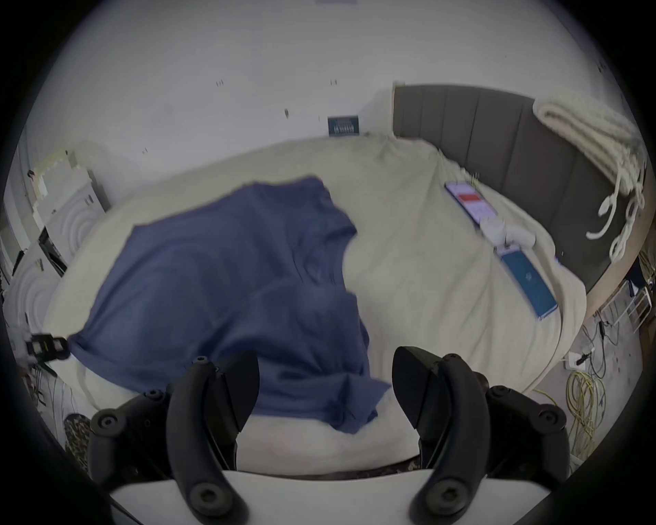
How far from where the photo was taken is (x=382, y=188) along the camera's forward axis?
1.340 ft

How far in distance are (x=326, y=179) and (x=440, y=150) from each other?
44.1 cm

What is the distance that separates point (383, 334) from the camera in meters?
0.201

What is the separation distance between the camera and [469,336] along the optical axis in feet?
0.592

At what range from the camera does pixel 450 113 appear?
0.429m

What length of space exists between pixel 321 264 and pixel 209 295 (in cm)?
17.5

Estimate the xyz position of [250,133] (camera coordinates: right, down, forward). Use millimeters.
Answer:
(-442, -729, 895)

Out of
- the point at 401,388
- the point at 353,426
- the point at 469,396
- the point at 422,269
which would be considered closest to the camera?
the point at 469,396

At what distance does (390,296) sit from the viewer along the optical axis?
0.232 metres

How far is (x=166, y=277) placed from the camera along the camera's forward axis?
0.279 meters

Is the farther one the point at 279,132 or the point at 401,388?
the point at 279,132

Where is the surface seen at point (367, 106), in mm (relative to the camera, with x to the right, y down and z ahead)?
(228, -894, 869)

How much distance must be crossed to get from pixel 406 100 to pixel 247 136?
0.862 m

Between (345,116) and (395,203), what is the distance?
89.6cm

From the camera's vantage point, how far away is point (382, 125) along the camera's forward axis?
951 mm

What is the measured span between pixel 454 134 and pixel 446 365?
0.690 metres

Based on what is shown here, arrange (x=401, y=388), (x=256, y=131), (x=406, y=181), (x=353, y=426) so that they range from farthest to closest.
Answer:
(x=256, y=131)
(x=406, y=181)
(x=353, y=426)
(x=401, y=388)

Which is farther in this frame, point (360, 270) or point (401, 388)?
point (360, 270)

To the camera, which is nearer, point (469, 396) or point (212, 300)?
point (469, 396)

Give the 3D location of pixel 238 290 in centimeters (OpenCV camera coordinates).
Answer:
(-12.8, 3.9, 25.7)

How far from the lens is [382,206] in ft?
1.182

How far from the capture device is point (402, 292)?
9.18 inches

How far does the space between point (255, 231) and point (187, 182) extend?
0.666 metres
